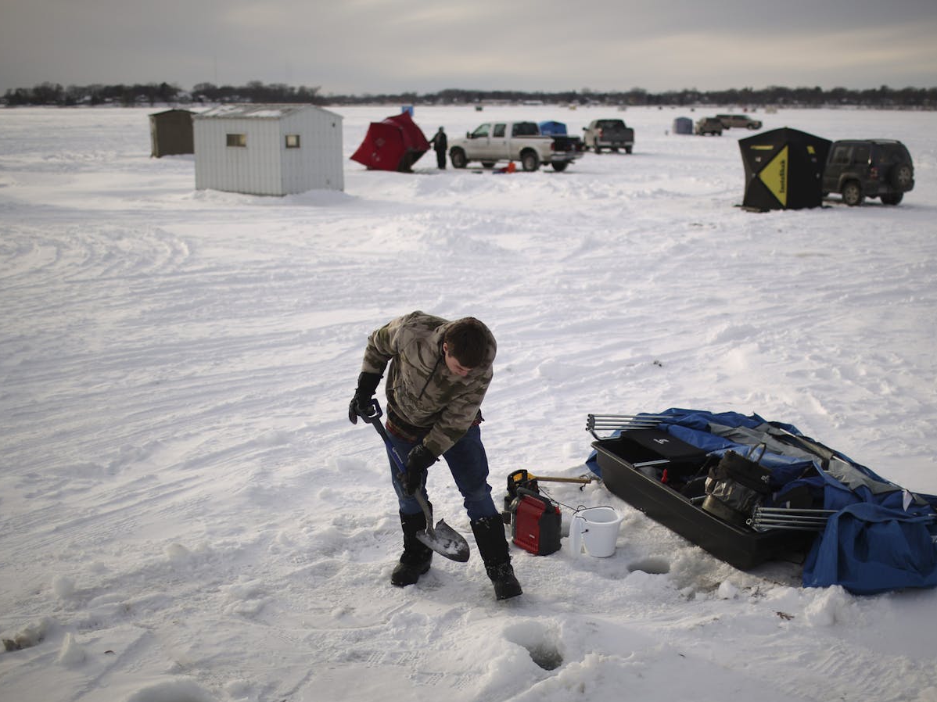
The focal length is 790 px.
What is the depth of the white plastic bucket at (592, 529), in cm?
444.5
